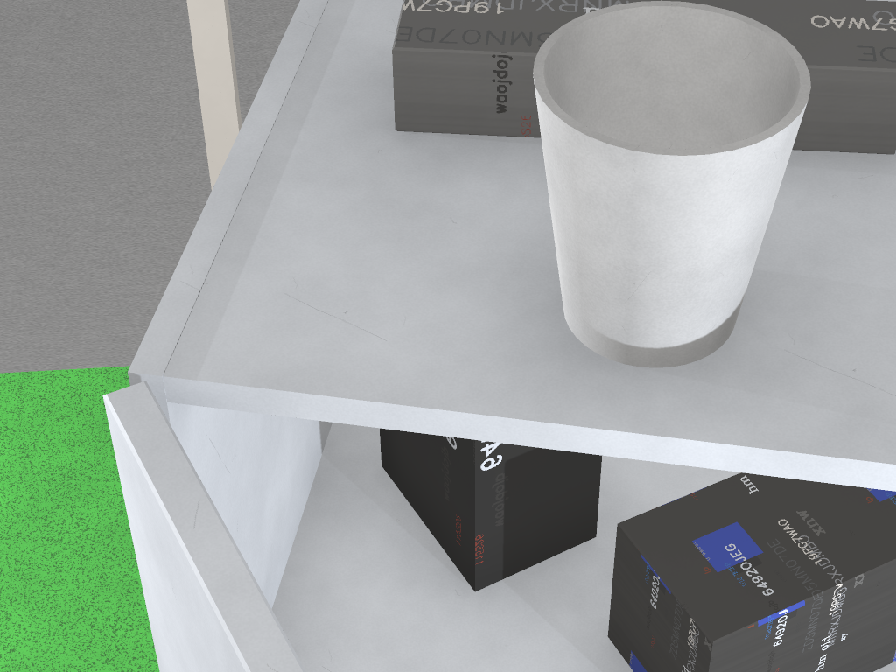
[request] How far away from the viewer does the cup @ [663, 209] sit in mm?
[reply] About 473 mm.
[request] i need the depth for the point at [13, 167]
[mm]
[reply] I'd say 2788 mm.
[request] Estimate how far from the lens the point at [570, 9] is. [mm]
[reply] 612 mm.
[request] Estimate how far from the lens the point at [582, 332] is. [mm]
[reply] Around 530 mm.
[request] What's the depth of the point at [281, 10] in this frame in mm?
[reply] It's roughly 3136 mm from the lens.
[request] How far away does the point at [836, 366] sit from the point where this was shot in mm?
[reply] Maybe 525 mm.
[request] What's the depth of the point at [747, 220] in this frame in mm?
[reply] Close to 486 mm.
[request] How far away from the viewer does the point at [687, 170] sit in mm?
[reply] It's 461 mm away.
